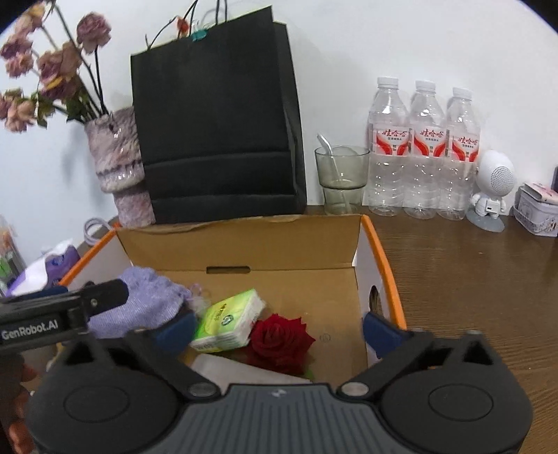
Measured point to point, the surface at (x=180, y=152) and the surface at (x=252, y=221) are 18.8 cm apart.
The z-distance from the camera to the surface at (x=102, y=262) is 28.4 cm.
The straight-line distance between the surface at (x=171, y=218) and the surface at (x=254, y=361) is 32.2 cm.
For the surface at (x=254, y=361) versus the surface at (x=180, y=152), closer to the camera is the surface at (x=254, y=361).
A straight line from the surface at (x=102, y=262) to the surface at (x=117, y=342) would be 27.6 cm long.
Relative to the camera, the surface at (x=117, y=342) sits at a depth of 7.4 cm.
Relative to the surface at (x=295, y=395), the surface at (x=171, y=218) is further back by 37.2 cm.
